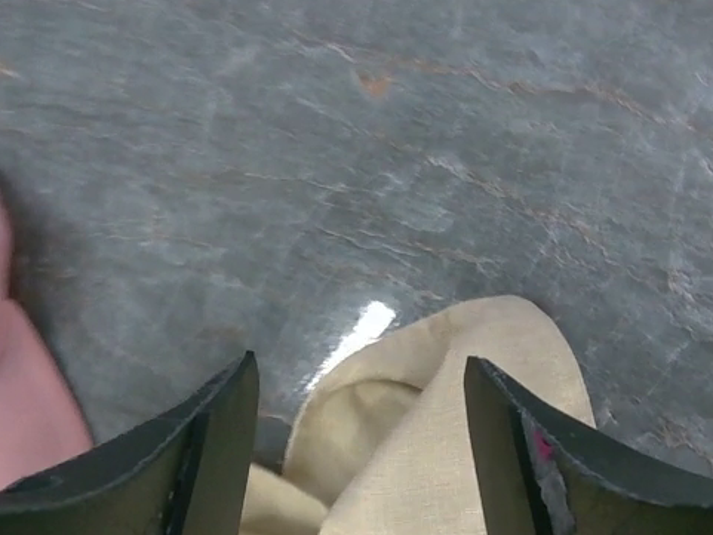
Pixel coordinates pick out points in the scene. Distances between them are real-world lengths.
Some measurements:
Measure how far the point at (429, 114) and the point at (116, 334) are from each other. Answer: ~8.0 in
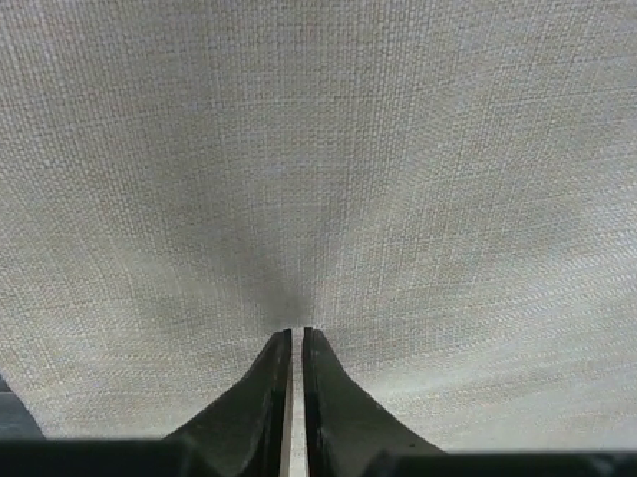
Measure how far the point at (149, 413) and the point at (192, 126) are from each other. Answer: ~3.9 in
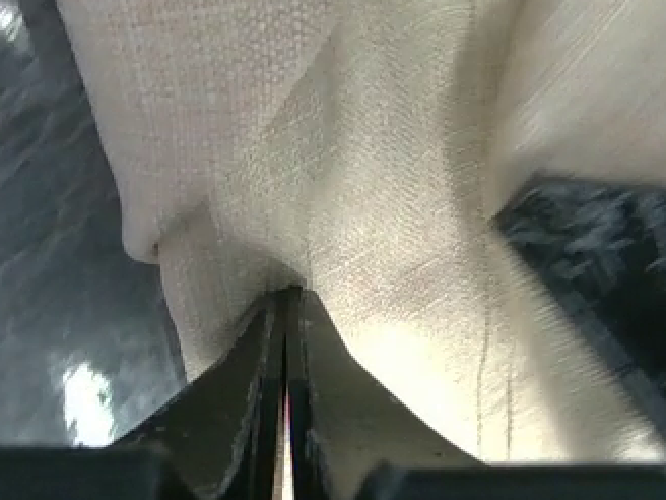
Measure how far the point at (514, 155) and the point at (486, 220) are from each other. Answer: ~0.9 in
